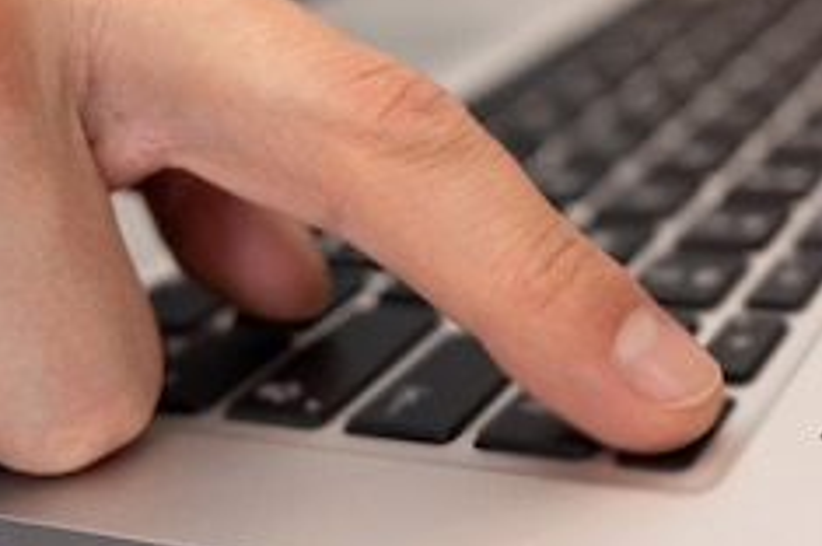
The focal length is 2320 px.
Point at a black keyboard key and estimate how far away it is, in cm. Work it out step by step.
Pixel: (337, 369)
Edge pixels: (236, 418), (428, 309)
Apparent span = √((428 − 236)² + (418 − 309)²) = 221 px
True span ≈ 2.8 cm
Depth = focal length × true span ÷ apparent span = 2320 × 2.8 ÷ 221 = 29.4 cm
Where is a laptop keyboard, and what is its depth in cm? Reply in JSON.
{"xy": [655, 176], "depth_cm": 36.5}
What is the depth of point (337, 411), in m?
0.28
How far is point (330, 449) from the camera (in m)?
0.28
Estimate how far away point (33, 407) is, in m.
0.27
